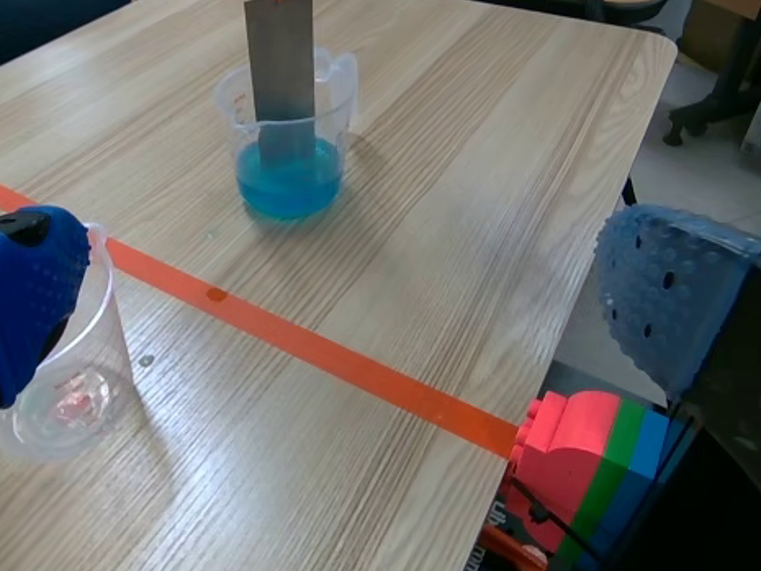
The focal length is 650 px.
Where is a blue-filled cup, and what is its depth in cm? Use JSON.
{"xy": [288, 162], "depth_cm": 41.9}
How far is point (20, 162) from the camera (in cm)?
52.8
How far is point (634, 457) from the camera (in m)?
0.254
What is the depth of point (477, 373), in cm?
34.1
